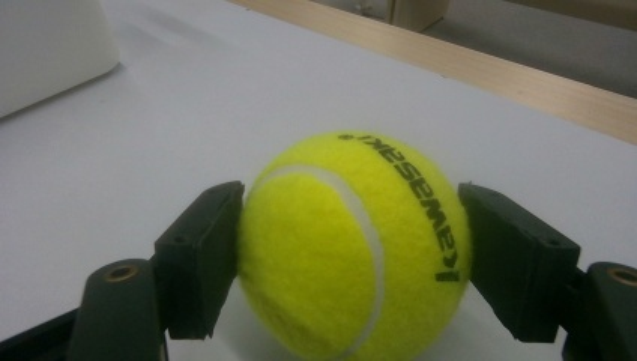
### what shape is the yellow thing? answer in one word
round

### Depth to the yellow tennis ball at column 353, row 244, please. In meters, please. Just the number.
0.068

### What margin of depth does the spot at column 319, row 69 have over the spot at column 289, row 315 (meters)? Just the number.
0.159

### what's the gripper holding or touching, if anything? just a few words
a yellow tennis ball

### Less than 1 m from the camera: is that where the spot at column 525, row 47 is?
No

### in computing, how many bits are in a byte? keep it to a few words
eight bits

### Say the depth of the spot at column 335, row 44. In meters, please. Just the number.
0.262

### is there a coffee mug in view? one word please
no

